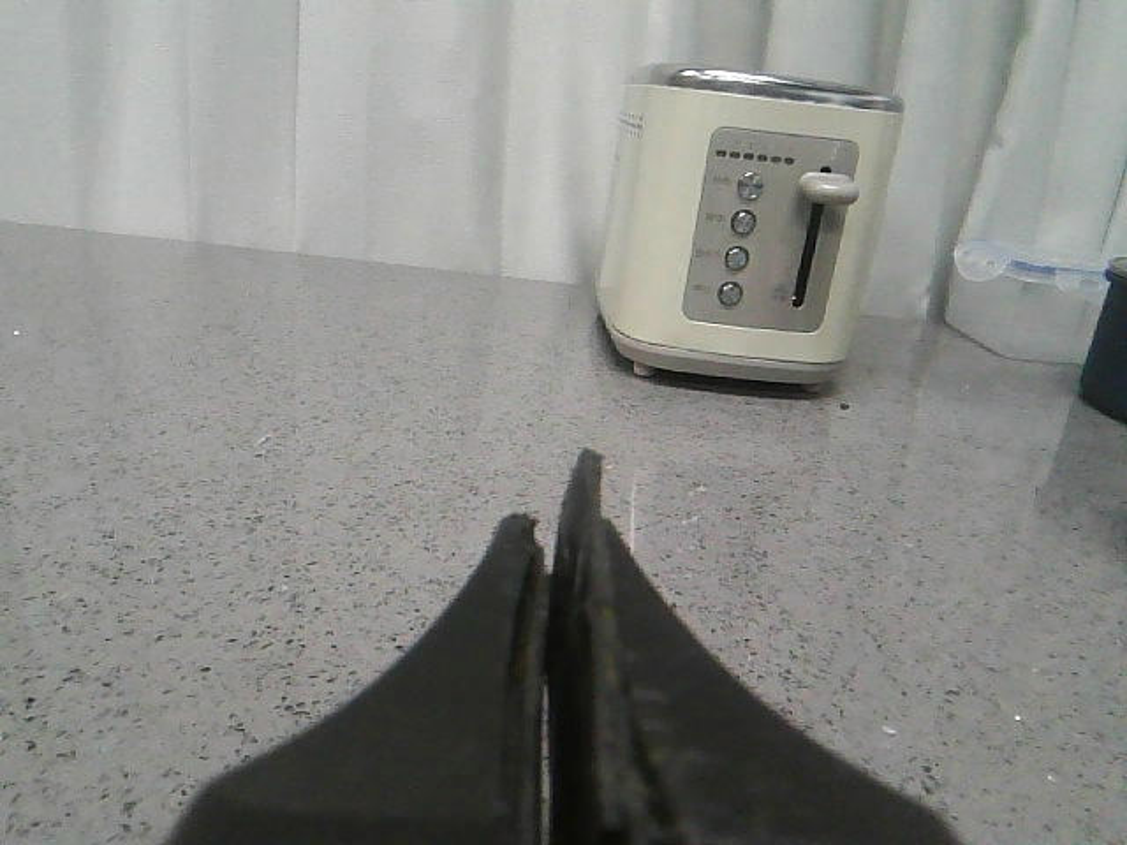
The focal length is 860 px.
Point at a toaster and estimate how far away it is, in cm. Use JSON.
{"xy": [749, 183], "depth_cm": 47.6}
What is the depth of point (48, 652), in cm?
24.4
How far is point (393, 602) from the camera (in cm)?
28.3
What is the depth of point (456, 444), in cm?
40.9
